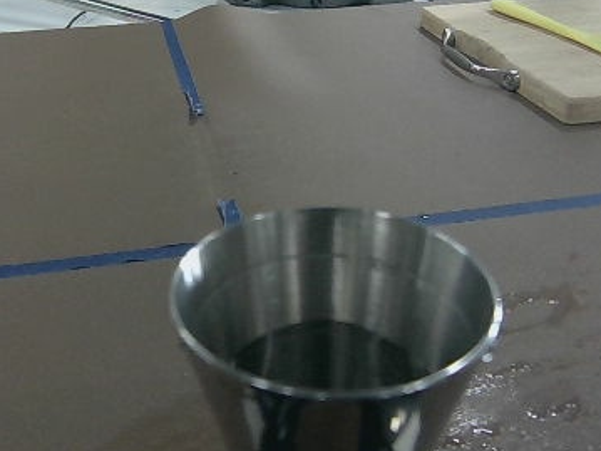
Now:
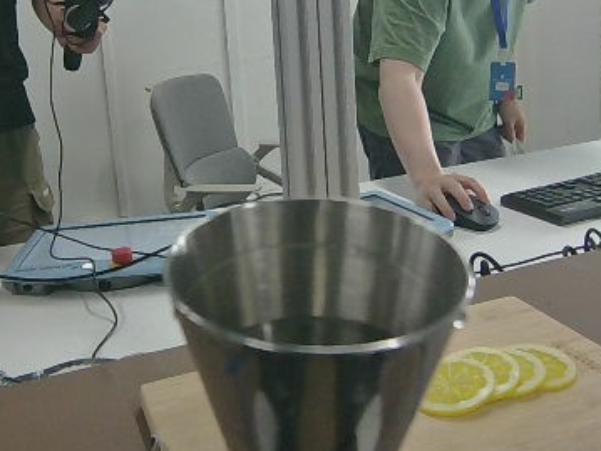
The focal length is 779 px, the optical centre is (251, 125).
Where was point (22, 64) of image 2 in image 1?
out of view
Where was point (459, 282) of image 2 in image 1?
on the gripper
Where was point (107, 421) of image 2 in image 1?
[394, 30]
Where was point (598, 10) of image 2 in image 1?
out of view
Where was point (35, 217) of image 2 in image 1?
out of view
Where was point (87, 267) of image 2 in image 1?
out of view
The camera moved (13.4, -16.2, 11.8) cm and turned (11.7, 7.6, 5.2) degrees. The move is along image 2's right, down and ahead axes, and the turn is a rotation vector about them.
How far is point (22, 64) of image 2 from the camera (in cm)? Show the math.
Match in image 1: out of view, so can't triangulate
Depth ≈ 164.3 cm
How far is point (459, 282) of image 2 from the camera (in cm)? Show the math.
Match in image 1: it moves with the camera, so can't triangulate
Depth ≈ 17.9 cm
